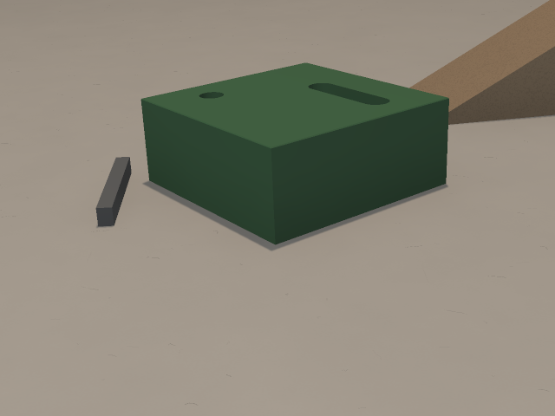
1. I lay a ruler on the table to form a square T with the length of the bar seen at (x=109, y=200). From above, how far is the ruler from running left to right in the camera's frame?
About 1°.
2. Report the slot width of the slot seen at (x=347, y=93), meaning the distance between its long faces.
About 15mm.
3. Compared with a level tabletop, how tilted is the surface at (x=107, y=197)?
About 0°.
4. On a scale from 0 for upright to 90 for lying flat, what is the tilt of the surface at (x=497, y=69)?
About 62°.
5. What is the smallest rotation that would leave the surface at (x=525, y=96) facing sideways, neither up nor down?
About 0°.
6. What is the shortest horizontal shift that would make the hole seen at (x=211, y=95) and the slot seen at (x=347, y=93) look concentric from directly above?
About 78mm.
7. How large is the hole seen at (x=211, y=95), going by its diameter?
About 14mm.
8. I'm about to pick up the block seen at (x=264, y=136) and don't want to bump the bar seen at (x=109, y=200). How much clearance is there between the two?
About 12mm.
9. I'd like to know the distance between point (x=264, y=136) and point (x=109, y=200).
About 96mm.
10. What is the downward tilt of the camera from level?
About 22°.
